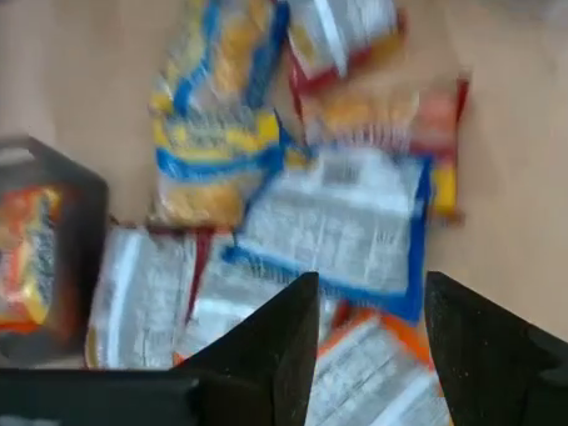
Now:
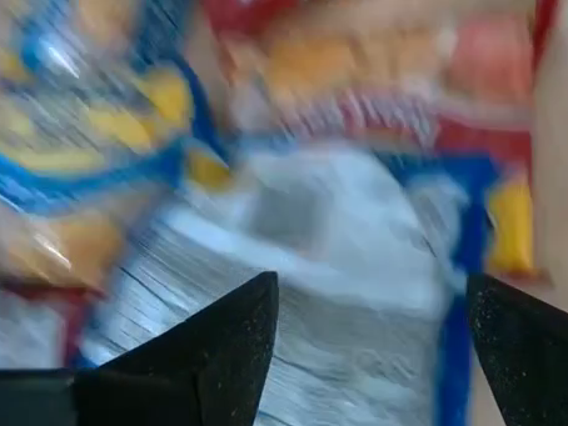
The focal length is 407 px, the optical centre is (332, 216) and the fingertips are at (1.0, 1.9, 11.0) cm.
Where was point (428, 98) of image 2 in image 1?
[406, 130]
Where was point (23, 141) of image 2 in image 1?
[182, 145]
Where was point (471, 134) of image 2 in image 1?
[426, 148]
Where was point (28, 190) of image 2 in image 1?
[184, 171]
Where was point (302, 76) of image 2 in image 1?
[343, 117]
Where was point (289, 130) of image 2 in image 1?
[338, 144]
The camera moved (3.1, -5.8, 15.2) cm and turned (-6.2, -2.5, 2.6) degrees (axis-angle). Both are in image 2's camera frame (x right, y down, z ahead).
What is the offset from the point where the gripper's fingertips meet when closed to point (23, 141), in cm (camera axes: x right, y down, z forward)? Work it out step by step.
Same point in image 1: (182, 145)
Lens distortion: small
With the camera's turn undone = (182, 145) rotated by (6.2, 2.5, -2.6) degrees = (194, 107)
Parallax in x = 194 - 23 = 171 px
Pixels from centre = 194 - 332 = -138 px
Depth = (focal length * move right - pixels from centre * move ahead) / parallax = (407 * 3.1 - (-138) * 15.2) / 171 = (1261.7 - (-2097.6)) / 171 = 3359.3 / 171 = 19.6 cm
Right of the camera ~ -15.1 cm
Down from the camera ~ -3.7 cm
From the fingertips = (right, down, depth) - fingertips = (-15.1, -3.7, 19.6) - (1.0, 1.9, 11.0) = (-16.1, -5.6, 8.6) cm
Would closing now pinch that exact spot? no
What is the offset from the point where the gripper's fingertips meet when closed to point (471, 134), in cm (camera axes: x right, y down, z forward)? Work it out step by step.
Same point in image 1: (426, 148)
Lens distortion: small
With the camera's turn undone = (426, 148) rotated by (6.2, 2.5, -2.6) degrees = (443, 96)
Parallax in y = 96 - 134 = -38 px
Pixels from centre = 96 - 216 = -120 px
Depth = (focal length * move down - pixels from centre * move ahead) / parallax = (407 * (-5.8) - (-120) * 15.2) / (-38) = (-2360.6 - (-1824)) / (-38) = -536.6 / (-38) = 14.1 cm
Right of the camera = (x - centre x) * depth / focal length = (471 - 332) * 14.1 / 407 = 4.8 cm
Down from the camera = (y - centre y) * depth / focal length = (134 - 216) * 14.1 / 407 = -2.8 cm
From the fingertips = (right, down, depth) - fingertips = (4.8, -2.8, 14.1) - (1.0, 1.9, 11.0) = (3.8, -4.7, 3.1) cm
Would closing now pinch that exact spot? no
